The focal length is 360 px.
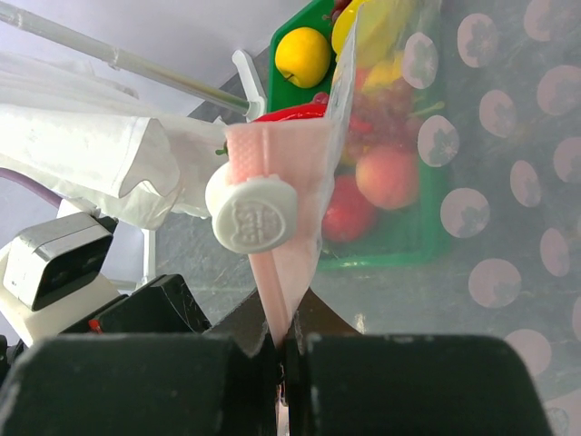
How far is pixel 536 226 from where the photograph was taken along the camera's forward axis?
0.30 meters

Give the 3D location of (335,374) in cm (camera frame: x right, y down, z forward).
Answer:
(0.4, 1.4, 3.2)

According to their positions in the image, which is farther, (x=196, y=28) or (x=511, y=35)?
(x=196, y=28)

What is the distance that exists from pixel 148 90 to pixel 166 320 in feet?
2.26

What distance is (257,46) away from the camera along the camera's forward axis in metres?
0.68

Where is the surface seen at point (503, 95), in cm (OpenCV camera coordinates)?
(20.5, -11.7, 33.5)

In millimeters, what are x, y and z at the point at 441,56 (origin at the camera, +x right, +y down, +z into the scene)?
(163, -173, 376)

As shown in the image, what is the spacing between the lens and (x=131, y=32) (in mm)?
620

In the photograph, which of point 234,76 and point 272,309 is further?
point 234,76

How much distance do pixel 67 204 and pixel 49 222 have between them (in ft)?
0.09

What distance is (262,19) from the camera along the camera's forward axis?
623 millimetres

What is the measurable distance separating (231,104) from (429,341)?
0.60 meters

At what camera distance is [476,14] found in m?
0.37

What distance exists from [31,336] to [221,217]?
170 mm

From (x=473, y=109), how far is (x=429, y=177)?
84mm

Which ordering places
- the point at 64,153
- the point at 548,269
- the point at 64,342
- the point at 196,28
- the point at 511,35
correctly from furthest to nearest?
1. the point at 196,28
2. the point at 511,35
3. the point at 64,153
4. the point at 548,269
5. the point at 64,342

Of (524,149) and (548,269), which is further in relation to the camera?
(524,149)

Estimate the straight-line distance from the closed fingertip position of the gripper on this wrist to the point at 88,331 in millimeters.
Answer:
132

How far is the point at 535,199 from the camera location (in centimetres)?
30.1

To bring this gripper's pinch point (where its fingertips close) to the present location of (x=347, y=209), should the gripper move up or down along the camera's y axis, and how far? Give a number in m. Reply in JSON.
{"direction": "up", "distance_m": 0.031}

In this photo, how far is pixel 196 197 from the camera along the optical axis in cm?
56.1

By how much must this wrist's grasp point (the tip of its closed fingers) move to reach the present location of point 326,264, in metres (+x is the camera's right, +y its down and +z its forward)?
(0.042, 0.029, 0.235)

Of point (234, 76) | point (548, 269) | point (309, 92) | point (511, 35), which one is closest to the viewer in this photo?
point (548, 269)

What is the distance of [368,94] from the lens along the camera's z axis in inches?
13.66

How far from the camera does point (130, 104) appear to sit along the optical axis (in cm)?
47.2

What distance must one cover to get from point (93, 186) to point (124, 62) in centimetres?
25.3

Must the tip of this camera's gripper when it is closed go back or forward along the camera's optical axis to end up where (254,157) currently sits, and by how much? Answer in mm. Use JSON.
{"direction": "back", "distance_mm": 76}
